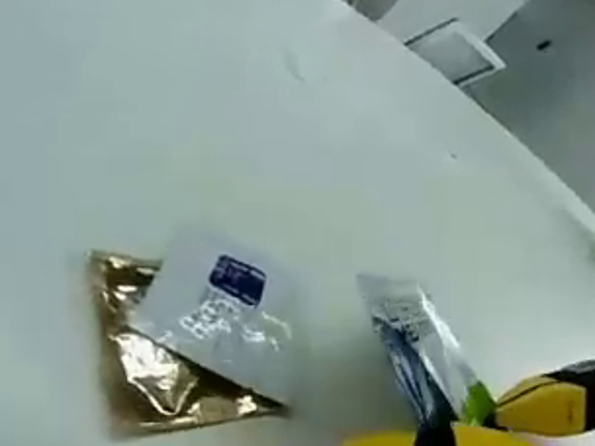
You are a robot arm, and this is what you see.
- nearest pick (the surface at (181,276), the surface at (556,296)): The surface at (181,276)
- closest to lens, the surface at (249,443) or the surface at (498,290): The surface at (249,443)
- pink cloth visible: No
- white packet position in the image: (214,315)
